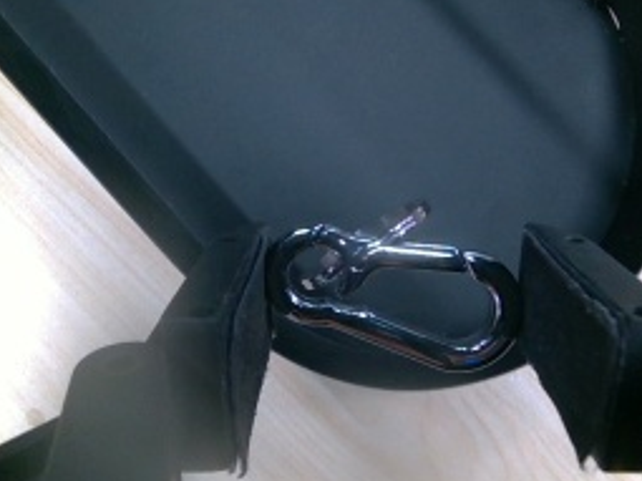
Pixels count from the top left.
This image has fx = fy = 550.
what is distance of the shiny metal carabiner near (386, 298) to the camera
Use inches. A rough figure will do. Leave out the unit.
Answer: 7
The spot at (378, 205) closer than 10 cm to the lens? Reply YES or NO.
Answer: NO
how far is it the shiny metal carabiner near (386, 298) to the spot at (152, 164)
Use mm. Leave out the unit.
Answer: 88
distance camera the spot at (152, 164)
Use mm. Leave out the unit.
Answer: 179
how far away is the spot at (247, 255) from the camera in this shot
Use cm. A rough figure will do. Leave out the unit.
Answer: 9
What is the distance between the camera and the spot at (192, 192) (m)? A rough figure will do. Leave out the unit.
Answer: 0.18
